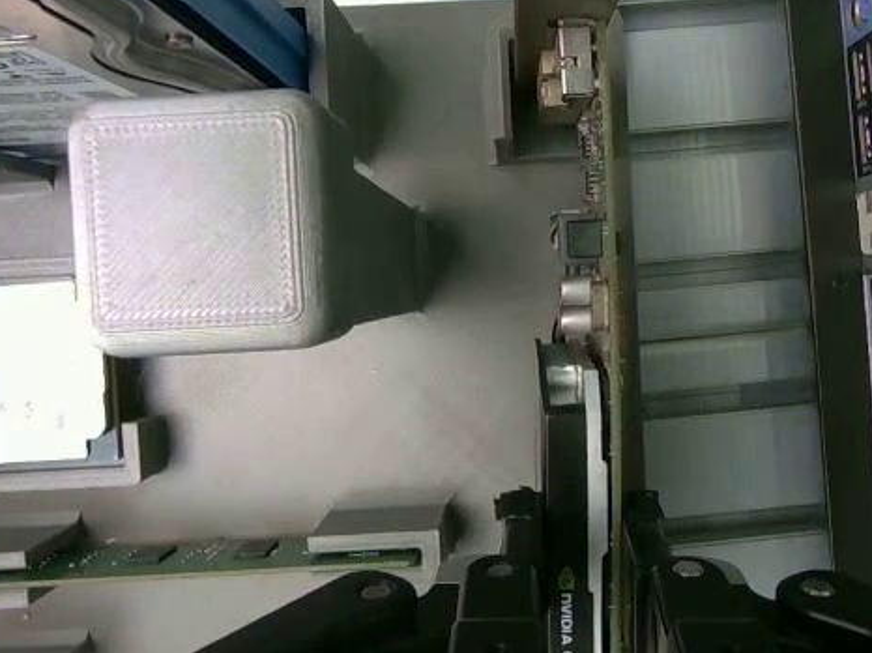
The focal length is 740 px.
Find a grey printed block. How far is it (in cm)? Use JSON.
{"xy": [193, 217], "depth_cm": 7.9}
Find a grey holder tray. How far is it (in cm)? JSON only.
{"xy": [420, 393], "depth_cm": 22.3}
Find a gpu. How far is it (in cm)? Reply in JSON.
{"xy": [599, 302], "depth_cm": 15.2}
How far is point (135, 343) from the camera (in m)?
0.081
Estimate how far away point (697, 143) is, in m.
0.227
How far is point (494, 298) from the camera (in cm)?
22.3
